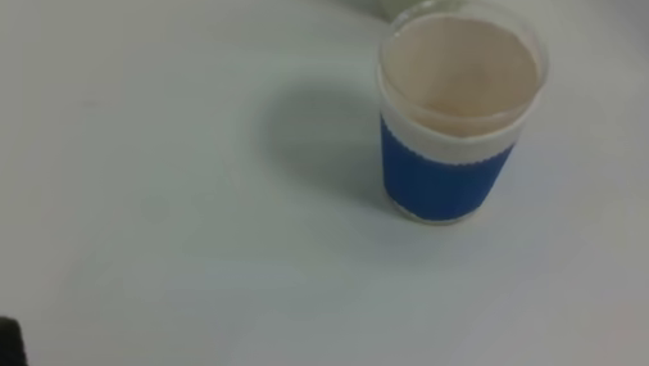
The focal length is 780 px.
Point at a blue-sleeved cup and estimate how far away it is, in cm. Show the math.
Location: (462, 63)
Edges: (392, 199), (495, 5)
Size in pixels = sqrt((495 - 392)^2 + (199 - 5)^2) = 220 px
Actual size ≈ 10.9 cm
Depth = focal length * actual size / size in pixels = 780 * 10.9 / 220 = 38.6 cm
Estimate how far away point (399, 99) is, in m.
0.34
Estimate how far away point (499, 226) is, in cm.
41.1
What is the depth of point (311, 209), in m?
0.42
